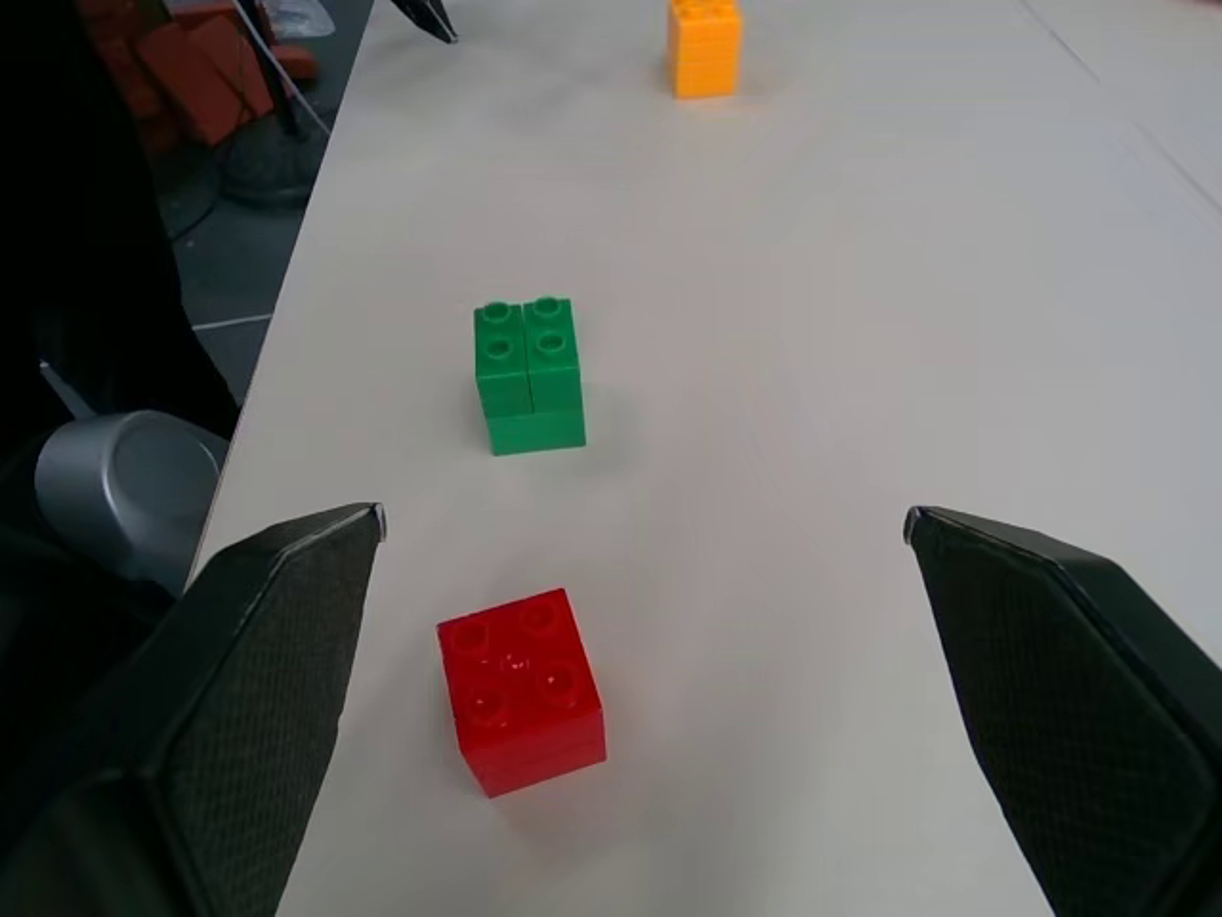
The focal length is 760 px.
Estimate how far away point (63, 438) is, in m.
0.376
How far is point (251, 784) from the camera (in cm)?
6.4
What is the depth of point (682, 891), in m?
0.163
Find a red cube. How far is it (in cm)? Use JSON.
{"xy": [524, 696], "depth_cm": 15.5}
